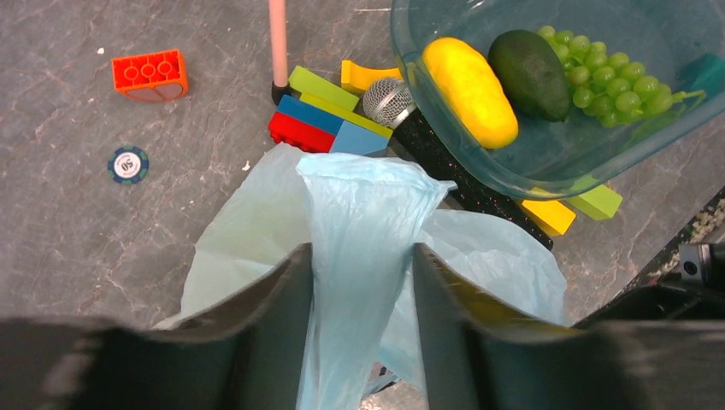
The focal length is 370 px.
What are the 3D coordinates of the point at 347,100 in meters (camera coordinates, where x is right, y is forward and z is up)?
(-0.022, 0.376, 0.108)

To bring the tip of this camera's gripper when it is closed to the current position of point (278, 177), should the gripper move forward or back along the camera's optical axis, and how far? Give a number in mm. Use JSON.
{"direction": "forward", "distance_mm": 181}

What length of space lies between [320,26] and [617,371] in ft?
1.417

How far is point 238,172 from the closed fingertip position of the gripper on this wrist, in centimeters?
26.8

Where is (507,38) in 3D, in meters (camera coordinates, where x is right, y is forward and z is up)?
(0.130, 0.345, 0.158)

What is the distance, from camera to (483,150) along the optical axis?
0.991 feet

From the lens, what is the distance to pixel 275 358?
0.084 meters

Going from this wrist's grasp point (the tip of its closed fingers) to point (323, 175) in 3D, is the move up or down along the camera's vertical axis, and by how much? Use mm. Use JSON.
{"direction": "up", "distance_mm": 30}

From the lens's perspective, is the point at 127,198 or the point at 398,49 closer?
the point at 398,49

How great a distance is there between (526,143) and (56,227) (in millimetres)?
480

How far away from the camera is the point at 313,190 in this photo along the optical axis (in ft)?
0.455

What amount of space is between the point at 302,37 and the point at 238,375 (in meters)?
0.402

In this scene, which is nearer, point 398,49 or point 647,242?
point 398,49

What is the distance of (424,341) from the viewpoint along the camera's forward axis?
0.121 meters

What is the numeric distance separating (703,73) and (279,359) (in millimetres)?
512

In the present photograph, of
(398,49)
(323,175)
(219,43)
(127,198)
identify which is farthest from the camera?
(219,43)

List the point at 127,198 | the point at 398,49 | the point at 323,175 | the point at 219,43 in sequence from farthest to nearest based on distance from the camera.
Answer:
the point at 219,43, the point at 127,198, the point at 398,49, the point at 323,175

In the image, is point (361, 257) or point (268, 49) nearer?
point (361, 257)

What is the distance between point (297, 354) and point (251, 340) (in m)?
0.047

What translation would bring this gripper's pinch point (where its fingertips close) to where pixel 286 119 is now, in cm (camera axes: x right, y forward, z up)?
(-7.6, 20.5, 10.2)

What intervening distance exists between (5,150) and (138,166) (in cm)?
13.6

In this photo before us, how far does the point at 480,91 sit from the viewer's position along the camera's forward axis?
1.091 feet

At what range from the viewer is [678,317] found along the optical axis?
141 millimetres

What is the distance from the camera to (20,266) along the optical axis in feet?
1.174

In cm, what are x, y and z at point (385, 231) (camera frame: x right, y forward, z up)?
(0.6, 14.1, -0.9)

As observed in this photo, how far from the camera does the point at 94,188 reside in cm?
37.0

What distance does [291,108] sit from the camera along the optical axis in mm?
355
